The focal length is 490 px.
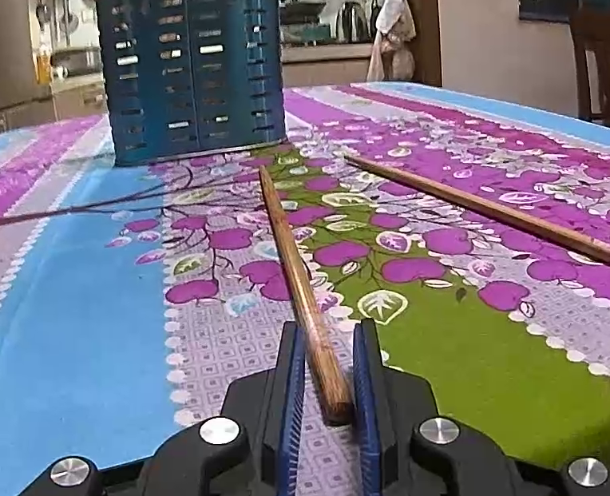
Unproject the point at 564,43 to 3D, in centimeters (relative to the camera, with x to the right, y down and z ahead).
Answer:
(104.4, -80.6, 165.2)

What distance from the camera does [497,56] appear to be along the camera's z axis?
5.244ft

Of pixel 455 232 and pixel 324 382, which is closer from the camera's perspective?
pixel 324 382

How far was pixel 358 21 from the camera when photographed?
200.0cm

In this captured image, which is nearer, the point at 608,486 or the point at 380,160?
the point at 608,486

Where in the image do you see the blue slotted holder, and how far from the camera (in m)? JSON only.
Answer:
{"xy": [192, 73], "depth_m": 0.353}

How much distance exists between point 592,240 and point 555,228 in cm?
1.8

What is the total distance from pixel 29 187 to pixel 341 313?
0.302 metres

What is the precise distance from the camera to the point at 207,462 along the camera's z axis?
0.247 ft

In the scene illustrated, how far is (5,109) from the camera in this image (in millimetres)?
1027

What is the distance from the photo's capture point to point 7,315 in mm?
165

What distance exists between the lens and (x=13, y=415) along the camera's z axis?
11.4 centimetres

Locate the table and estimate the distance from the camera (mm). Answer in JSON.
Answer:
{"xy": [73, 304], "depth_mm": 172}

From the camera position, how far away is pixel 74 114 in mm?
1754

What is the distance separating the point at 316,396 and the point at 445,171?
21.2 centimetres

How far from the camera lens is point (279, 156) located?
36.3 cm

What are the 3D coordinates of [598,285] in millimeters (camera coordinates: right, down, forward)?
(105, 15, 154)

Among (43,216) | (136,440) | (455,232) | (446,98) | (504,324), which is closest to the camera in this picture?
(136,440)

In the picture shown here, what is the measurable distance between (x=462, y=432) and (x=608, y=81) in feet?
7.025

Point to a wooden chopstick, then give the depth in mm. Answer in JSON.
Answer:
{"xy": [300, 284], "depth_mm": 168}
